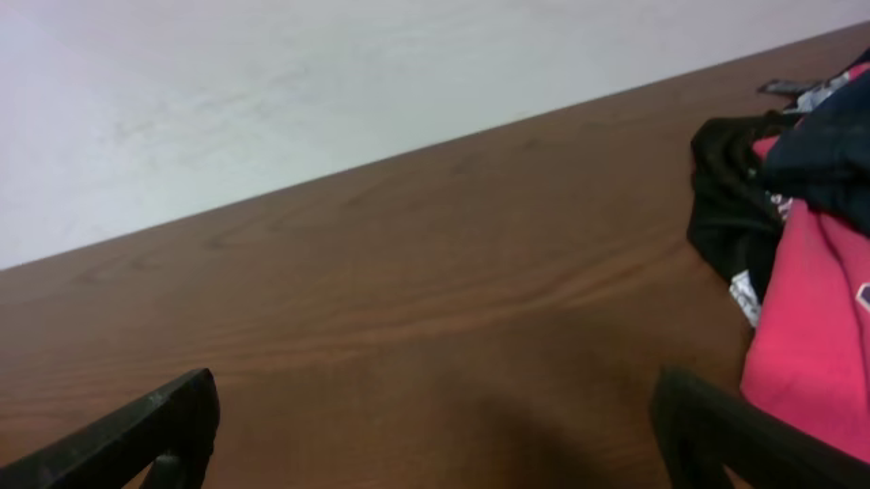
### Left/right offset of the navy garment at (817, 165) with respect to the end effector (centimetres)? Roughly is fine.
right 26 cm

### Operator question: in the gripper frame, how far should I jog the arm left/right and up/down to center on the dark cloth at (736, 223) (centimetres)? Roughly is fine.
right 23 cm, down 5 cm

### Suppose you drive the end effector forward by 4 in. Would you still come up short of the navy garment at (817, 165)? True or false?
true

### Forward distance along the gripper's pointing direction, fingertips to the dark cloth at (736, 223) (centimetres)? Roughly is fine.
about 23 cm

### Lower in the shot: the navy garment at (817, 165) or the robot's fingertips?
the robot's fingertips

